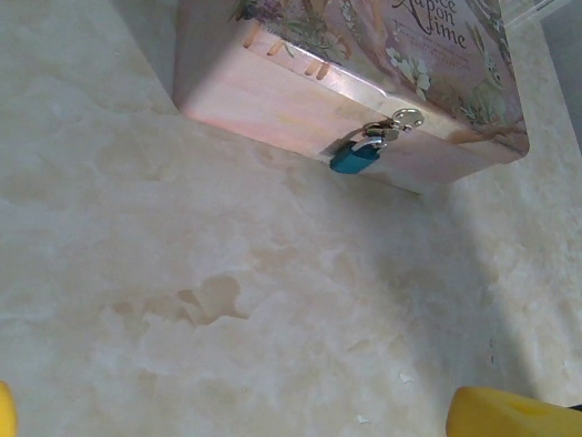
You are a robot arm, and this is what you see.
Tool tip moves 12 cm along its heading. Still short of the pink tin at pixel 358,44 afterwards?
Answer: Yes.
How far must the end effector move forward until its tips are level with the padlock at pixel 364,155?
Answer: 21.4 cm.
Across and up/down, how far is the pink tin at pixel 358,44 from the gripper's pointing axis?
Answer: 6.8 cm to the right and 6.8 cm up.
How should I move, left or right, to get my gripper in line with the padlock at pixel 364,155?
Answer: Right.
